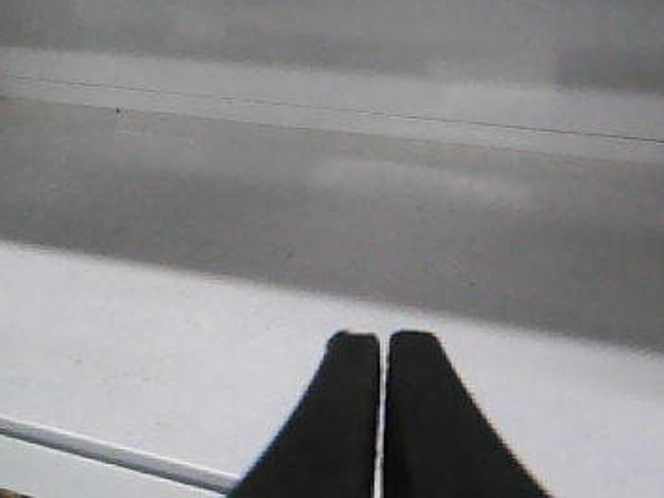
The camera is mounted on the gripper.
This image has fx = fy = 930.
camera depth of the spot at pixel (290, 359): 50 centimetres
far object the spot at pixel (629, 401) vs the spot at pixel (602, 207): the spot at pixel (602, 207)
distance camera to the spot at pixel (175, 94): 79 centimetres
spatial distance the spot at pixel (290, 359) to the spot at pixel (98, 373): 10 centimetres
